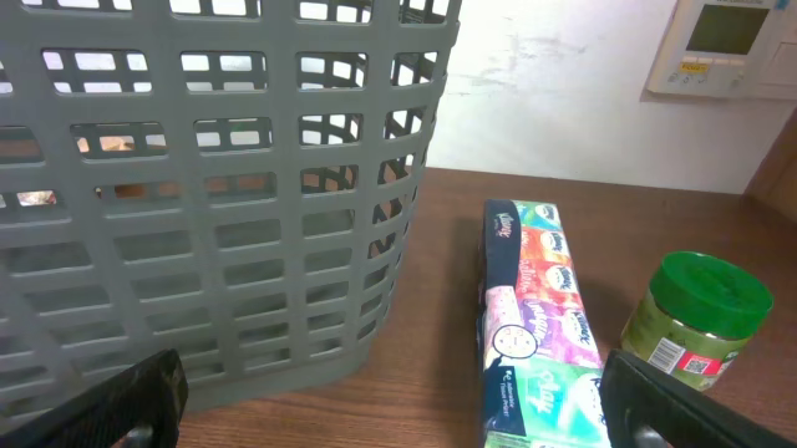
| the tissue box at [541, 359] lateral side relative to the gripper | Right |
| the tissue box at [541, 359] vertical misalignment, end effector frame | Down: 10.2 cm |
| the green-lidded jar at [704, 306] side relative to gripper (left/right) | Right |
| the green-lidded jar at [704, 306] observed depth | 25.9 cm |
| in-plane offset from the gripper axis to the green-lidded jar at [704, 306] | Right: 19.9 cm and down: 8.6 cm |
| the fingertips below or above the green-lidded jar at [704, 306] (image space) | Below |
